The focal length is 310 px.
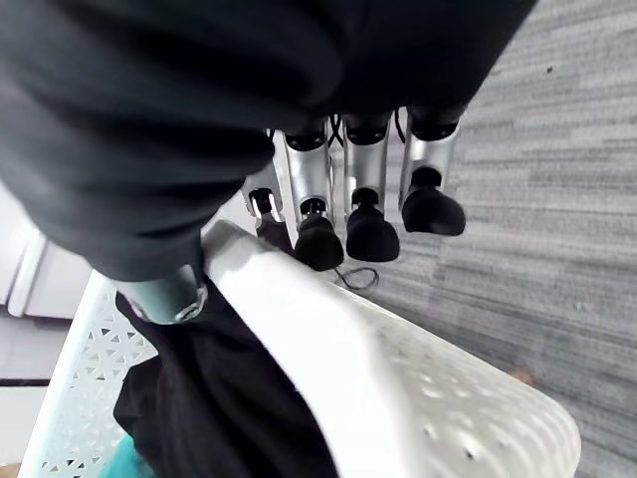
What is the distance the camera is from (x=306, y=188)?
15.0cm

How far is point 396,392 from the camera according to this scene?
65 millimetres

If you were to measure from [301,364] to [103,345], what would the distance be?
20.7cm

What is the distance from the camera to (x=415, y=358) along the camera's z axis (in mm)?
78

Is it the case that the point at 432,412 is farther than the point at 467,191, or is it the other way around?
the point at 467,191

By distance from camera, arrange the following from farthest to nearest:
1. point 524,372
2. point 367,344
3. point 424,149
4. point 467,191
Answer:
point 467,191 → point 524,372 → point 424,149 → point 367,344

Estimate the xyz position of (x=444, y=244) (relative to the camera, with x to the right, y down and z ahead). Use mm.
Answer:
(269, -19, 603)

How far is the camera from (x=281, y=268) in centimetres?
9.1

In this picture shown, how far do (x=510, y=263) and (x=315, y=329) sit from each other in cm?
56.2

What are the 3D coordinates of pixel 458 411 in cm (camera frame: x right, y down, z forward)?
(3.5, 3.5, 7.1)

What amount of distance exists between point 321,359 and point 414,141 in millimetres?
103

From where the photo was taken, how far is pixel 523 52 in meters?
0.576

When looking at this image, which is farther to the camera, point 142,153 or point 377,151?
point 377,151

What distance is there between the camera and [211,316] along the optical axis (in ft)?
0.542

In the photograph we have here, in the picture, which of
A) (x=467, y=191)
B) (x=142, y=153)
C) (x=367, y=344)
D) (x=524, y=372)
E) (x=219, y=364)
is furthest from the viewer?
(x=467, y=191)

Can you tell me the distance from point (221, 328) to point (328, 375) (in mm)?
115

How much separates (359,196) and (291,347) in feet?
0.321

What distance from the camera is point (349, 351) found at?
70 millimetres

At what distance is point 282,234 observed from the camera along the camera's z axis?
0.165 metres

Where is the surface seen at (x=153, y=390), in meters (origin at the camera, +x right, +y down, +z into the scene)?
(-0.095, 0.087, 0.201)

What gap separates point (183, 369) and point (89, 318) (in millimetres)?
101

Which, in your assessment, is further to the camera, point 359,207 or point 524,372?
point 524,372

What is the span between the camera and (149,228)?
61 millimetres
